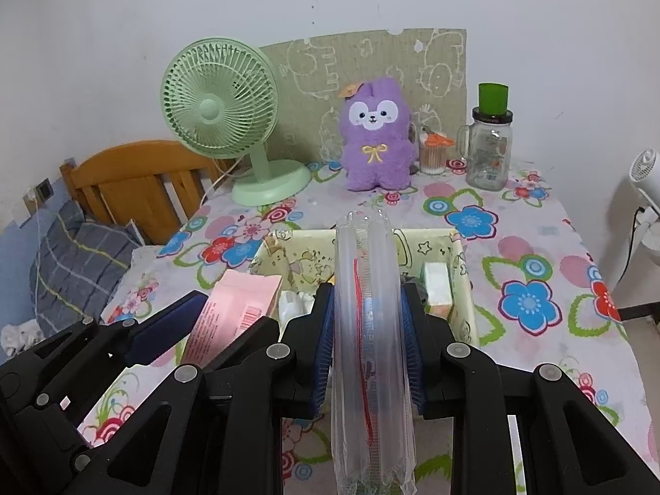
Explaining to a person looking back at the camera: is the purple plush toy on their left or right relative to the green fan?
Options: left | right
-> left
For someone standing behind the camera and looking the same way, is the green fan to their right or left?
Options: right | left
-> left
